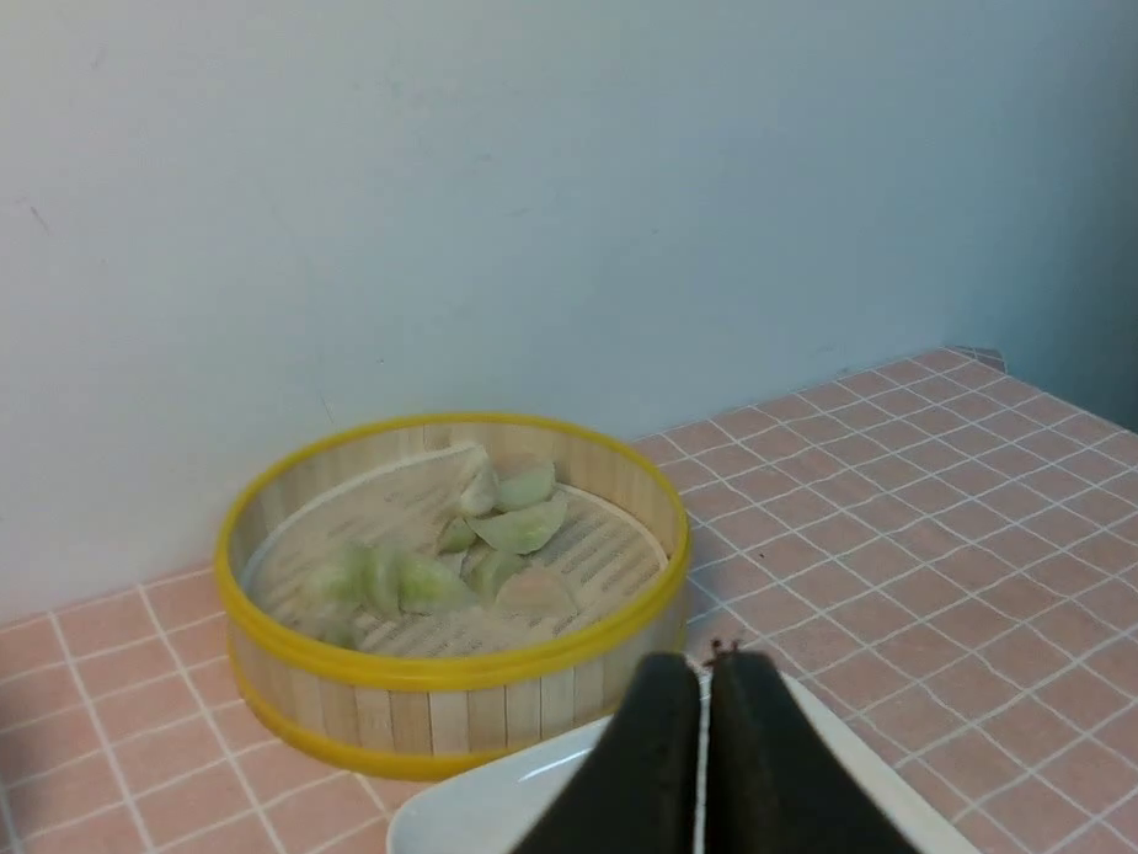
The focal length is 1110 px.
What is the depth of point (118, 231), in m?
0.576
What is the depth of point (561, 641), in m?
0.541
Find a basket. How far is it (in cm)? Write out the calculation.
Position in the image: (468, 684)
Edge pixels: (228, 629), (687, 556)
Size in the image = √((687 - 228)² + (629 - 556)²) = 465 px
True size ≈ 23.9 cm
Distance from the camera = focal length × true size / size in the image = 1110 × 23.9 / 465 = 57.1 cm
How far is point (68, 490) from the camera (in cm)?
62.3
